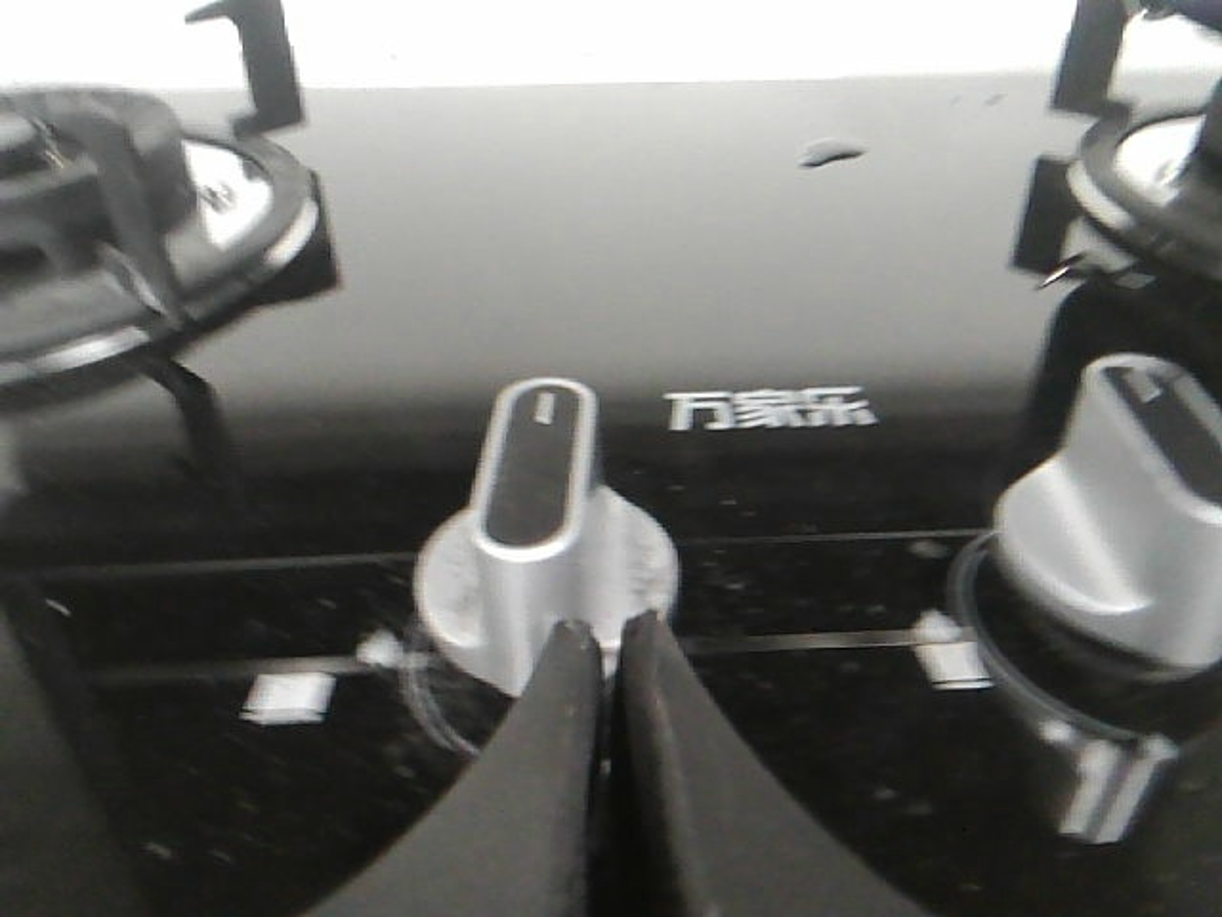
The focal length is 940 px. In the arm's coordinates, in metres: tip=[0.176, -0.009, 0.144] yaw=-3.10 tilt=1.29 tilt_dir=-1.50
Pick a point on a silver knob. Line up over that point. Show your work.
Silver knob: pixel (539, 518)
Where the gripper would land: (623, 855)
Error right in the picture: about -0.009 m
Error up in the picture: about 0.025 m
Picture right, in the arm's axes = (cos(yaw), sin(yaw)) = (cos(-3.10), sin(-3.10)) = (-0.999, -0.042)
Picture up, in the arm's axes = (-sin(yaw), cos(yaw)) = (0.042, -0.999)
Move = error right * picture right + error up * picture up = -0.009 * (-0.999, -0.042) + 0.025 * (0.042, -0.999) = (0.010, -0.025) m
New position = tip + move = (0.176, -0.009) + (0.010, -0.025) = (0.186, -0.034) m
Length of the move = sqrt(0.010^2 + (-0.025)^2) = 0.027 m
Lined up before the move (within 0.02 m)? 0.027 >= 0.02, so no
